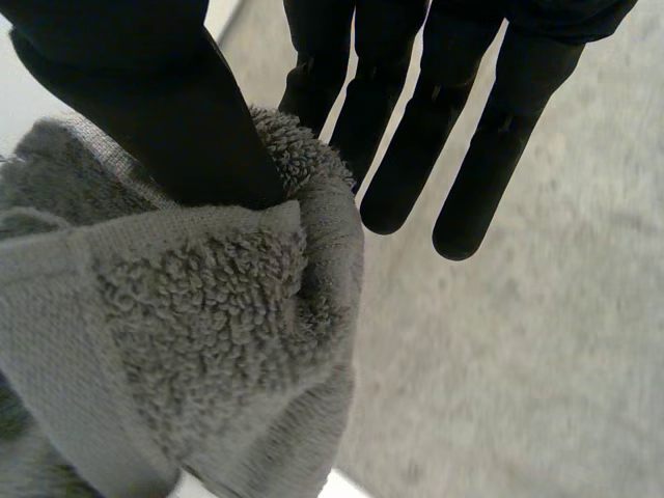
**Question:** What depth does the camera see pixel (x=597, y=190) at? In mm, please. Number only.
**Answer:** 597

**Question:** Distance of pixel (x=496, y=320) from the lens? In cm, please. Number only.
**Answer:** 62.7

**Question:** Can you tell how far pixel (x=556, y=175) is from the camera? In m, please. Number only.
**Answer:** 0.619

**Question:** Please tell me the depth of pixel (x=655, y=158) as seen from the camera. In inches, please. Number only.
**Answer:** 22.6

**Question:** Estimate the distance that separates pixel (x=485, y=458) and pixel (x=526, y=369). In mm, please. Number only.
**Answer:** 145

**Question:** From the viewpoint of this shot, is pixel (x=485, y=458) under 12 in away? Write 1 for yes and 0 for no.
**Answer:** 0

